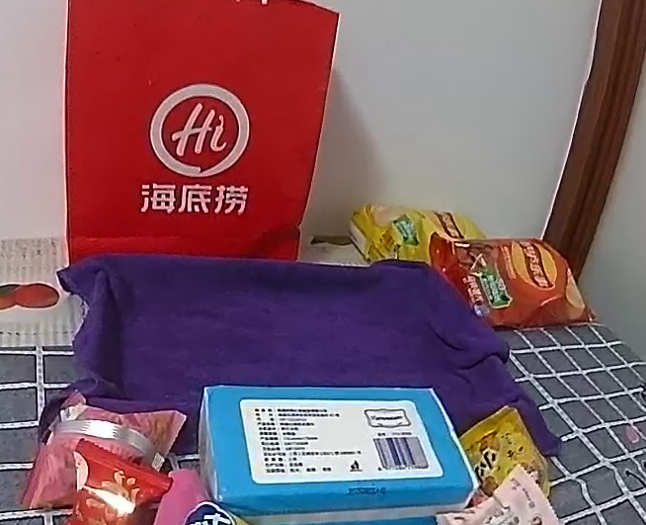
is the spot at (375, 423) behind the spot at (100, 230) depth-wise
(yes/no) no
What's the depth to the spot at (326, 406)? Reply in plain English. Its depth is about 36.2 cm.
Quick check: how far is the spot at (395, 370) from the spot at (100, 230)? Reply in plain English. About 28.9 cm.
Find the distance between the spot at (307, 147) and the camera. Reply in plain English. Roughly 55.2 cm from the viewpoint.
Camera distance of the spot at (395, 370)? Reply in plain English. Around 51.6 cm.
